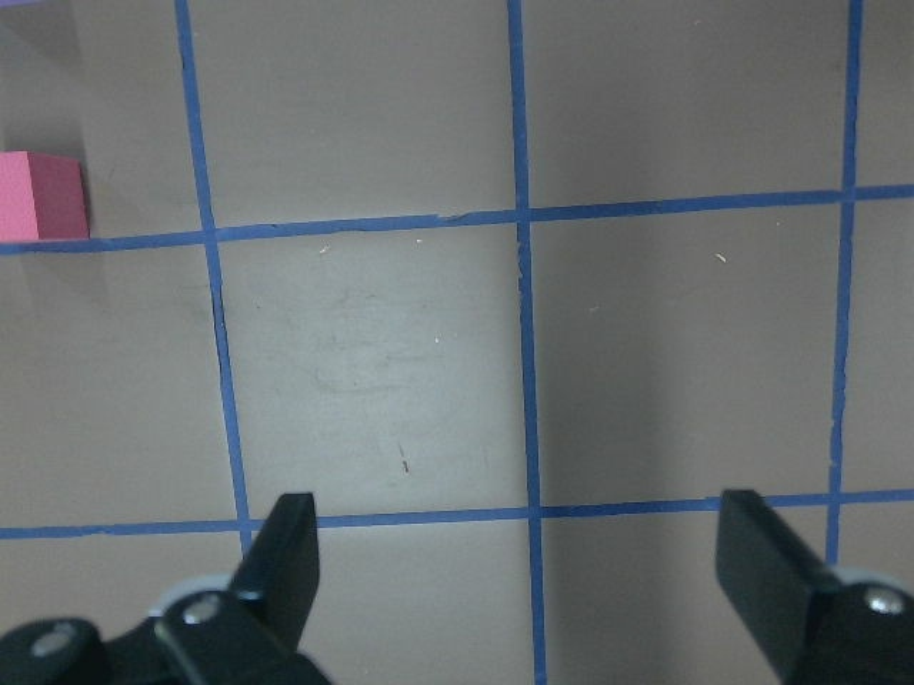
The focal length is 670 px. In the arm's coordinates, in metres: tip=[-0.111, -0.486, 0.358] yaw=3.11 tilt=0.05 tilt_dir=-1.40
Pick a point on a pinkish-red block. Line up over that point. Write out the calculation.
Pinkish-red block: at (43, 206)
Going straight down, the gripper lands at: (499, 315)
Gap right in the image ~ -0.316 m
Gap up in the image ~ 0.087 m
Image right, in the arm's axes = (cos(yaw), sin(yaw)) = (cos(3.11), sin(3.11)) = (-1.000, 0.032)
Image up, in the arm's axes = (-sin(yaw), cos(yaw)) = (-0.032, -1.000)
Move = gap right * image right + gap up * image up = -0.316 * (-1.000, 0.032) + 0.087 * (-0.032, -1.000) = (0.313, -0.097) m
Target = tip + move = (-0.111, -0.486) + (0.313, -0.097) = (0.202, -0.583) m
Distance to move = sqrt(0.313**2 + (-0.097)**2) = 0.328 m
Lined up already (within 0.02 m)? 0.328 >= 0.02, so no
